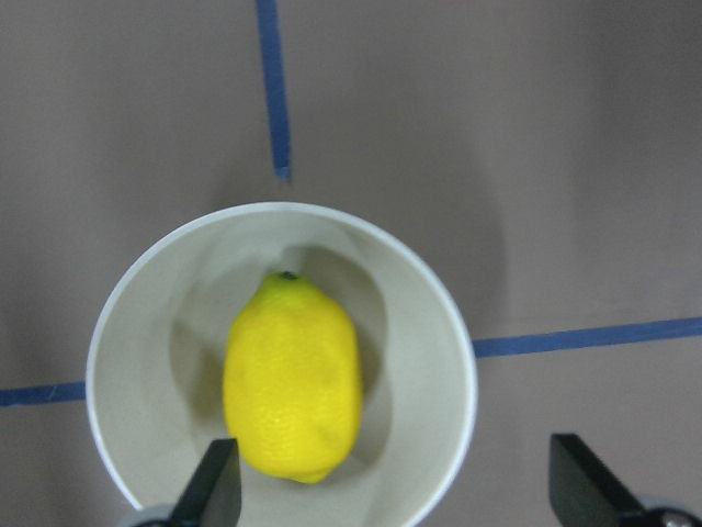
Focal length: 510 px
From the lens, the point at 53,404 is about 11 inches away.
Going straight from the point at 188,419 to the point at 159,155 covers 5 inches.
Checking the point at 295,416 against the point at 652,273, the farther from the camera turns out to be the point at 652,273.
